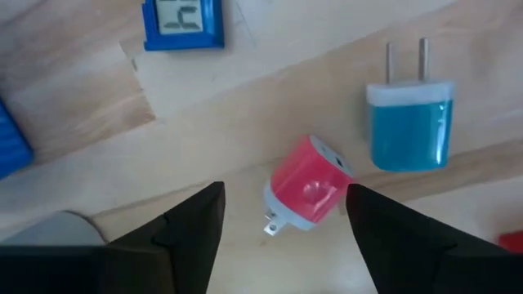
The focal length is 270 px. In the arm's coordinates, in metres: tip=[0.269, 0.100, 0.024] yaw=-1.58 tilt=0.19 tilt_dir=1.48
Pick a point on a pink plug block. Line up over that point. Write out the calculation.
Pink plug block: pixel (309, 189)
Going straight down, the gripper lands at: (289, 183)
Gap right in the image: about 0.009 m
Gap up in the image: about -0.002 m
Image right, in the arm's axes = (cos(yaw), sin(yaw)) = (cos(-1.58), sin(-1.58)) = (-0.009, -1.000)
Image up, in the arm's axes = (-sin(yaw), cos(yaw)) = (1.000, -0.009)
Move = gap right * image right + gap up * image up = 0.009 * (-0.009, -1.000) + (-0.002) * (1.000, -0.009) = (-0.002, -0.009) m
Goal = tip + move = (0.269, 0.100) + (-0.002, -0.009) = (0.267, 0.091) m
Length of the move = sqrt((-0.002)^2 + (-0.009)^2) = 0.009 m
Already lined up (within 0.02 m)? 0.009 < 0.02, so yes
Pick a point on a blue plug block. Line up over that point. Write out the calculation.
Blue plug block: pixel (409, 122)
Going straight down, the gripper lands at: (289, 183)
Gap right in the image: about 0.046 m
Gap up in the image: about 0.030 m
Image right, in the arm's axes = (cos(yaw), sin(yaw)) = (cos(-1.58), sin(-1.58)) = (-0.009, -1.000)
Image up, in the arm's axes = (-sin(yaw), cos(yaw)) = (1.000, -0.009)
Move = gap right * image right + gap up * image up = 0.046 * (-0.009, -1.000) + 0.030 * (1.000, -0.009) = (0.030, -0.046) m
Goal = tip + move = (0.269, 0.100) + (0.030, -0.046) = (0.299, 0.054) m
Length of the move = sqrt(0.030^2 + (-0.046)^2) = 0.055 m
Already lined up (within 0.02 m)? 0.055 >= 0.02, so no
